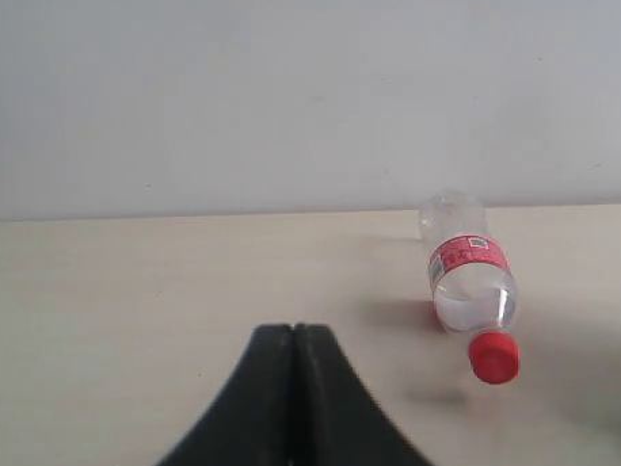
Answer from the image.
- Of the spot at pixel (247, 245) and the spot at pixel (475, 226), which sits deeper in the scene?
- the spot at pixel (247, 245)
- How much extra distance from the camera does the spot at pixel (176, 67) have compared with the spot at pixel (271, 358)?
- 52.6 cm
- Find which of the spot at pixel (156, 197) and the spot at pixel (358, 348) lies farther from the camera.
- the spot at pixel (156, 197)
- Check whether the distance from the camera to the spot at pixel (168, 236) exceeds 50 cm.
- yes
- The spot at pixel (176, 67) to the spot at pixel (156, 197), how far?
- 14.4 cm
